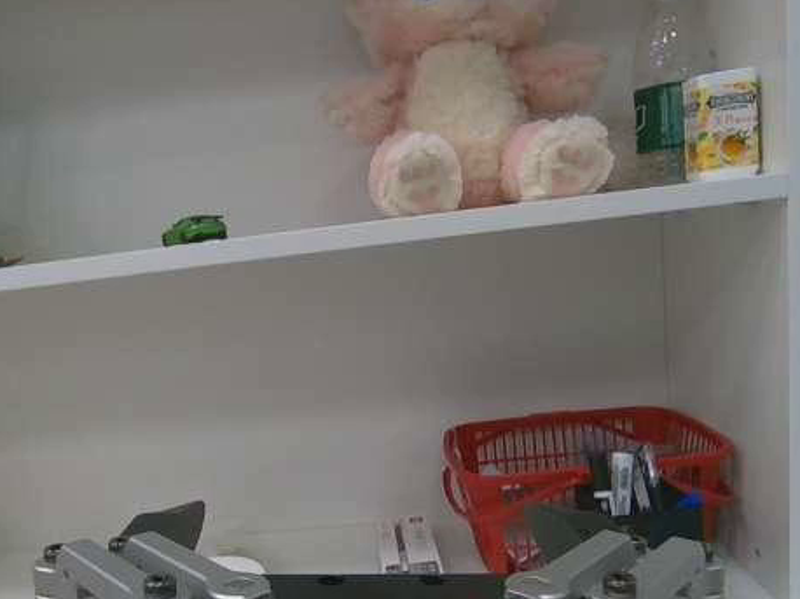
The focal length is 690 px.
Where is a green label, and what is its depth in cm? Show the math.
Pixel: (661, 110)
Edge pixels: (657, 86), (663, 150)
Size in pixels = √((663 − 657)² + (150 − 86)²) = 64 px
True size ≈ 5.3 cm
Distance from the camera = focal length × true size / size in pixels = 690 × 5.3 / 64 = 57.1 cm
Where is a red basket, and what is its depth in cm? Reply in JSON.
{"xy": [531, 447], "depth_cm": 77.0}
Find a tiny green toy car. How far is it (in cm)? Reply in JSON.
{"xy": [194, 229], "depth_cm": 57.6}
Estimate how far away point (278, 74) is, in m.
0.73
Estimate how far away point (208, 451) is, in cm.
81.6
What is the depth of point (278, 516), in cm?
82.2
